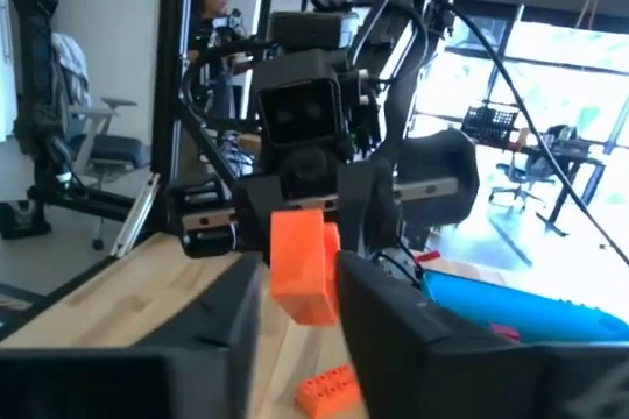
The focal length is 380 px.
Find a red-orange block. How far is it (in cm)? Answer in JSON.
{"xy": [304, 239], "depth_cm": 12.9}
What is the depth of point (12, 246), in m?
2.11
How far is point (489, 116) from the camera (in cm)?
347.7
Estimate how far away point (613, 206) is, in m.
3.55
